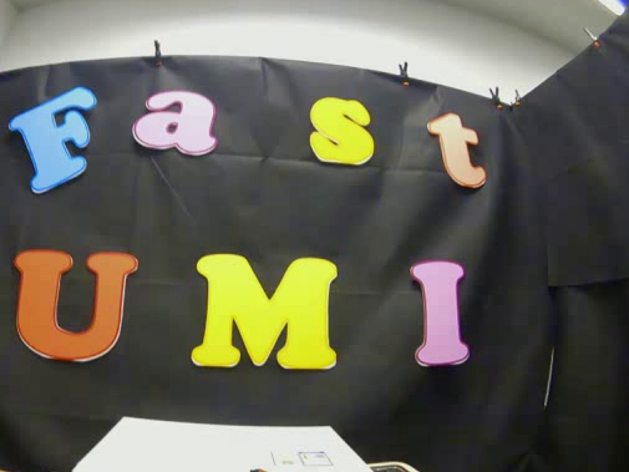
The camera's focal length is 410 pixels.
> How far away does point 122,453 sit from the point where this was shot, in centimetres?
40.9
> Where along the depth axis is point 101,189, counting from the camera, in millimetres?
900
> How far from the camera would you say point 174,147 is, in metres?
0.988
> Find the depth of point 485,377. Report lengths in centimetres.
98.8
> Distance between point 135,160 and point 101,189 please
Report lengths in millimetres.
128
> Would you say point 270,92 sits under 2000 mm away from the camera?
Yes
